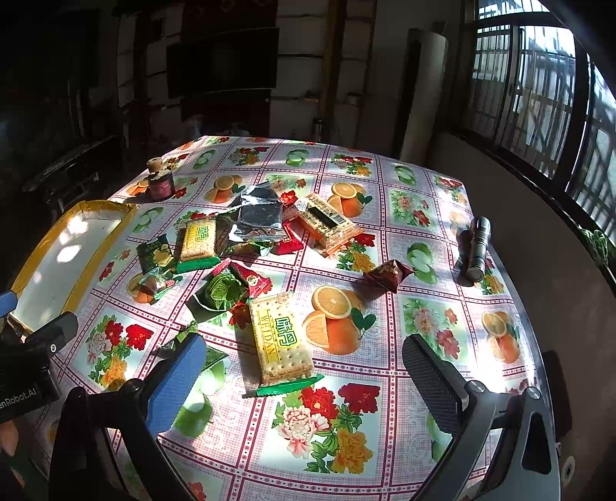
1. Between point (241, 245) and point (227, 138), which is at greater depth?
Of point (241, 245) and point (227, 138), the one sitting further away is point (227, 138).
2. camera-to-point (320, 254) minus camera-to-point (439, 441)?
Along the optical axis, point (320, 254) is offset behind point (439, 441) by 18 cm.
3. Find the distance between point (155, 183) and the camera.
Point (155, 183) is at a depth of 40 cm.
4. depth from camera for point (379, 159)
In this image, the depth of point (379, 159) is roughly 51 cm.
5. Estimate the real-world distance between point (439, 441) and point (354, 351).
A string stretched from point (439, 441) to point (354, 351) would measure 14 cm.
